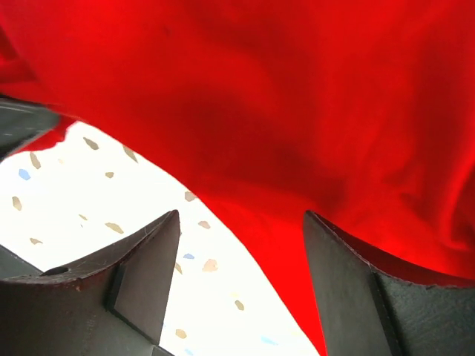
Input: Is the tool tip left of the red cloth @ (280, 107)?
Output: yep
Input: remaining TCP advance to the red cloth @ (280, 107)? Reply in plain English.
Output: Ignoring sideways offset, the red cloth @ (280, 107) is ahead of the fingertips along the gripper's axis by 1.2 in.
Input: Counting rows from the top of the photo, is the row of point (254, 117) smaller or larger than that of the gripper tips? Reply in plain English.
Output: The row number is smaller for point (254, 117).
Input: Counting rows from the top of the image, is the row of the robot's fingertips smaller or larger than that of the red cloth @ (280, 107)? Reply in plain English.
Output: The row number is larger for the robot's fingertips.
